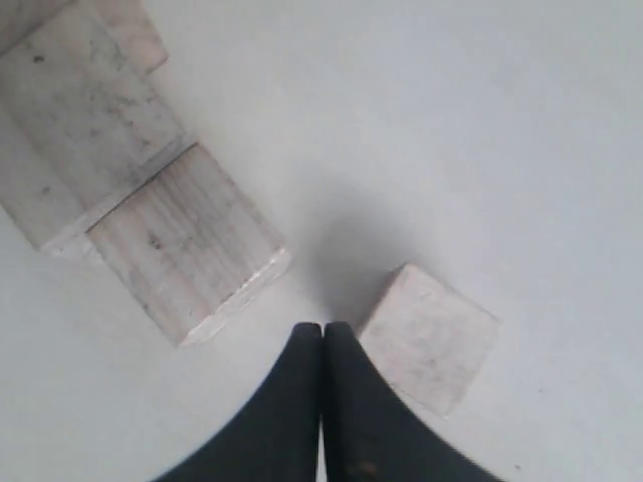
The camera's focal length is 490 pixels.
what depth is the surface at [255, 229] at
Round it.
7 inches
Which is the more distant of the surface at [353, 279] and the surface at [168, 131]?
the surface at [353, 279]
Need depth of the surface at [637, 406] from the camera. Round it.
8 inches
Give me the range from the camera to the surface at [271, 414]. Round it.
3 inches
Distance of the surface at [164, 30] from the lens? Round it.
9 inches
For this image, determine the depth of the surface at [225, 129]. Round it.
9 inches
